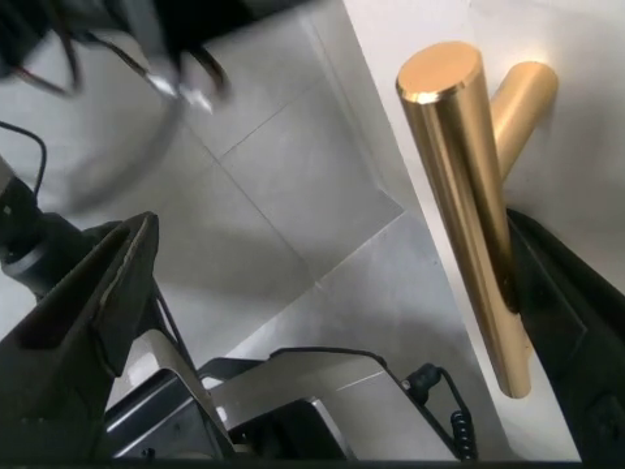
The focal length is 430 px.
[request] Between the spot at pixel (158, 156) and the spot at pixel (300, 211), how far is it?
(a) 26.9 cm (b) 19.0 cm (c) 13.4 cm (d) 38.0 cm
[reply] (a)
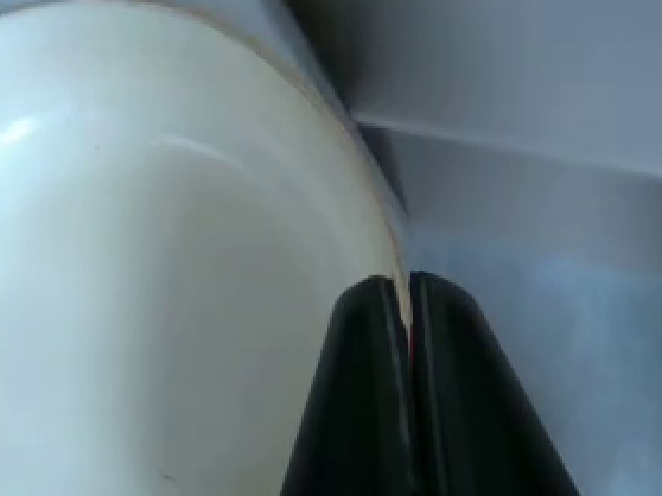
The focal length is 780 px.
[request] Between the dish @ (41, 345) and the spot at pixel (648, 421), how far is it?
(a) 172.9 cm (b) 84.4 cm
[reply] (b)
